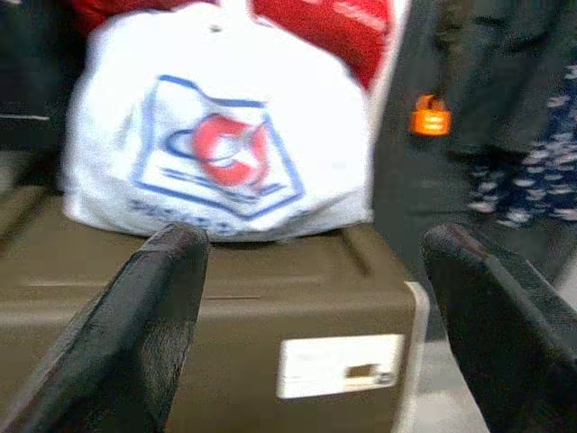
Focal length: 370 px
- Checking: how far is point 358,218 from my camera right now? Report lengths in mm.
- 412 millimeters
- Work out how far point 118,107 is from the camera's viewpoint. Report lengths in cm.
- 31.4 centimeters
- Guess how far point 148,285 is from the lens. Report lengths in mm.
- 67 millimeters
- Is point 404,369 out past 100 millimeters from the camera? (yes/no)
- yes
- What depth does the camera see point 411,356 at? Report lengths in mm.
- 335 millimeters
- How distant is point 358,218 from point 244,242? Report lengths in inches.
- 5.1 inches
